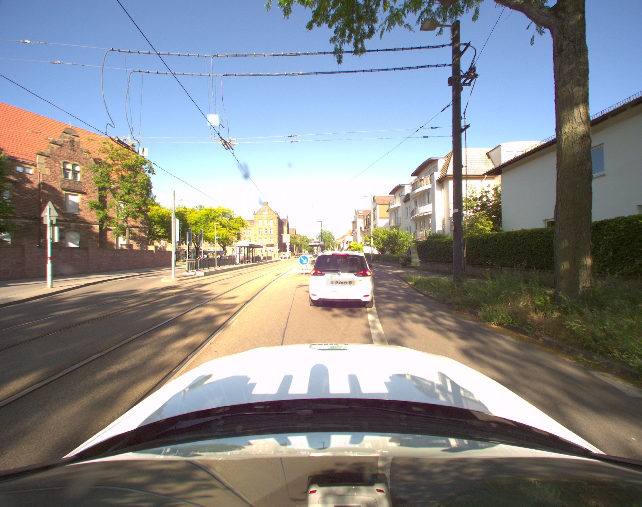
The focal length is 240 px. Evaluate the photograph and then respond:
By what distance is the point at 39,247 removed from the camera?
1612 cm

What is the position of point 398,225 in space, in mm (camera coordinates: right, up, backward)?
(10893, 3956, -35857)

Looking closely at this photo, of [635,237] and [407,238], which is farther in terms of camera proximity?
[407,238]

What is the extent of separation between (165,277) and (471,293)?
731 inches

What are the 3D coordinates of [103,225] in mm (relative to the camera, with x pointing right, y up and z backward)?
(-28476, 3383, -30854)

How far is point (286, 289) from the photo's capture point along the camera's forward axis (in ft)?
34.2

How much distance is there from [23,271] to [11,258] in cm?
107

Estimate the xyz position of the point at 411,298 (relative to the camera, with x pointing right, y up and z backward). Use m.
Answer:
(2.94, -1.57, -8.18)

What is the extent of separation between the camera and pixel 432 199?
2536 cm

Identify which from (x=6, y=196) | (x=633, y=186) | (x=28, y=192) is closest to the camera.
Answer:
(x=633, y=186)

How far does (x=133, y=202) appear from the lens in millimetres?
30825

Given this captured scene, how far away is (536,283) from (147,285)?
16115 mm

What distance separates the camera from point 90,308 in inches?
292

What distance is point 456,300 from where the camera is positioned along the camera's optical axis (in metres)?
6.51

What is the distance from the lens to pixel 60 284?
1281 cm

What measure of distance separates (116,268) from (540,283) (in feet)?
101

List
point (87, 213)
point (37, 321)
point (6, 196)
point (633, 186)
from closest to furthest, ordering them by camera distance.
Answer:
point (37, 321) < point (633, 186) < point (6, 196) < point (87, 213)

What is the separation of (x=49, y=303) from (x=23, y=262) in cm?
1184

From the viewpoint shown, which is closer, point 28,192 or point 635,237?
point 635,237

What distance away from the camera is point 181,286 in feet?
40.3

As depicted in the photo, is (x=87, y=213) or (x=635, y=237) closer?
(x=635, y=237)

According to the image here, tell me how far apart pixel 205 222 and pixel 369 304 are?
56330 mm

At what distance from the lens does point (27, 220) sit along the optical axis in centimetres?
2779
